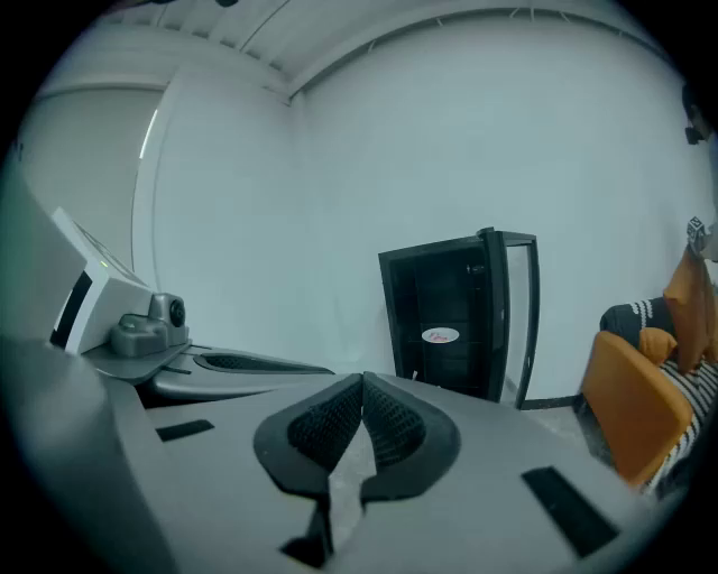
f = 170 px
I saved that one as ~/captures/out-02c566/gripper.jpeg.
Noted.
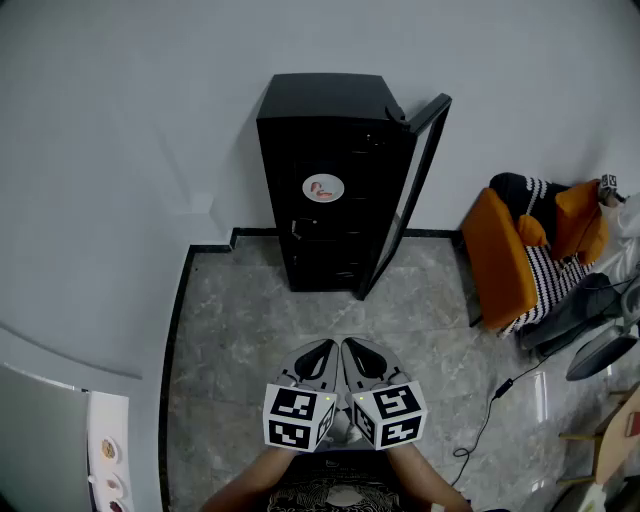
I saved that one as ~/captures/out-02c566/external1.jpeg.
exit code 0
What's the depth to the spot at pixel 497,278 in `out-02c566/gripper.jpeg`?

Its depth is about 40.9 centimeters.

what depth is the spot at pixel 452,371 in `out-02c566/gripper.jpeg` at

85.7 centimeters.

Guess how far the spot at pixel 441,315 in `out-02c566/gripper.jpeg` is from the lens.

I'd say 84.1 centimeters.

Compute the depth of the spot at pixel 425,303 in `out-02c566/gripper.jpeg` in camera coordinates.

Roughly 87.5 centimeters from the viewpoint.

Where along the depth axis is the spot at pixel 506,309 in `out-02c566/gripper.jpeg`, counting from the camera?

Roughly 40.5 centimeters.

